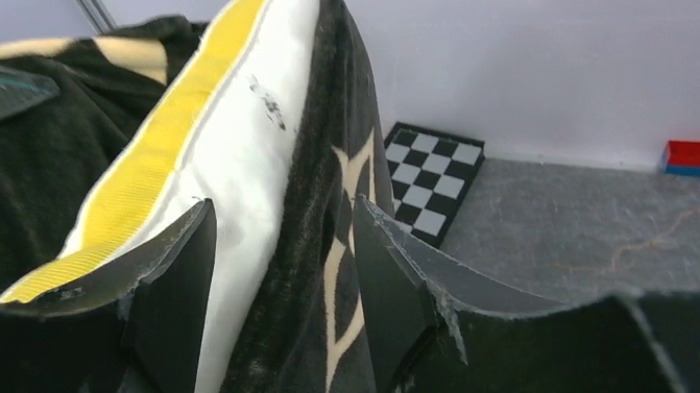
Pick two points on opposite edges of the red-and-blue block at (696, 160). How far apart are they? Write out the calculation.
Physical size ~ 4.9 cm
Opposite edges: (696, 176), (698, 141)
Size in pixels = sqrt((698 - 696)**2 + (176 - 141)**2) = 35 px
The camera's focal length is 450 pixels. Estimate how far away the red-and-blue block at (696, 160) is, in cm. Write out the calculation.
Depth = focal length * physical size / size in pixels = 450 * 4.9 / 35 = 63.0 cm
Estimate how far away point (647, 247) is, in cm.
57.9
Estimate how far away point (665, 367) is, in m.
0.031
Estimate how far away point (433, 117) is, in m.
0.769
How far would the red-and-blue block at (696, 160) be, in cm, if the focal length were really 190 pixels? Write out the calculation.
Depth = focal length * physical size / size in pixels = 190 * 4.9 / 35 = 26.6 cm
